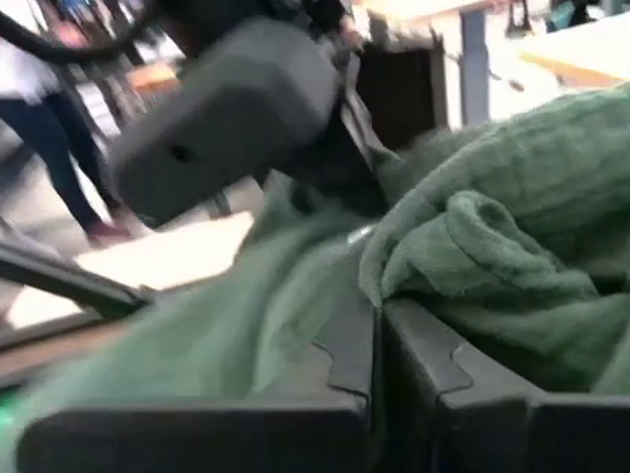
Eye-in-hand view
Prompt: the depth at the surface at [234, 116] in inches? Digits only.
Response: 4.1

Prompt: is the surface at [368, 347] further away than 5 inches from cam
Response: No.

Prompt: The surface at [234, 116] and the surface at [314, 93]: distance in inches? Digits only.
Response: 0.8

Prompt: Roughly how far is the surface at [368, 347] from the surface at [174, 99] in the actual scene in inches? Digits only.
Response: 3.0

Prompt: Depth to the surface at [311, 105], please. (Unit: inches) Digits only.
Response: 4.1

Prompt: Checking: how far is the surface at [174, 99] from my camera right now in inches? Digits only.
Response: 4.3

Prompt: How far is the surface at [319, 94] from where the picture was taken in inches? Digits only.
Response: 4.3

Prompt: what is distance of the surface at [314, 93] to the camera
(Unit: inches) Digits only.
Response: 4.2

